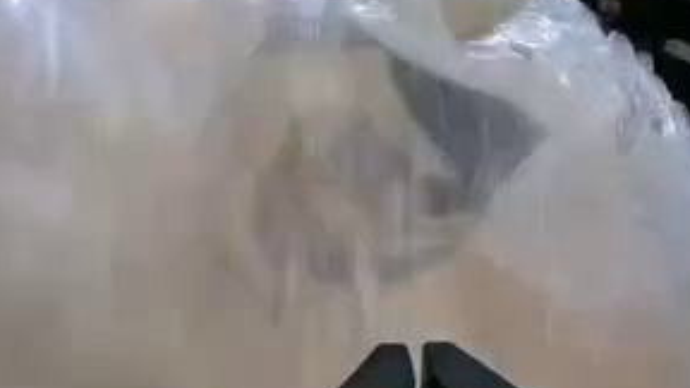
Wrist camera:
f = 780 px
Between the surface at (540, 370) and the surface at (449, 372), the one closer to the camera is the surface at (449, 372).
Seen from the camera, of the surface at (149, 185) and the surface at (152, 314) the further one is the surface at (149, 185).
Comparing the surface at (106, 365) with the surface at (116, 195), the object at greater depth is the surface at (116, 195).
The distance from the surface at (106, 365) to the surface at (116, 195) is 0.07 meters.
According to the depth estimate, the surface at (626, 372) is 0.30 meters from the camera.
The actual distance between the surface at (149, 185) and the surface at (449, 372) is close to 0.20 meters.
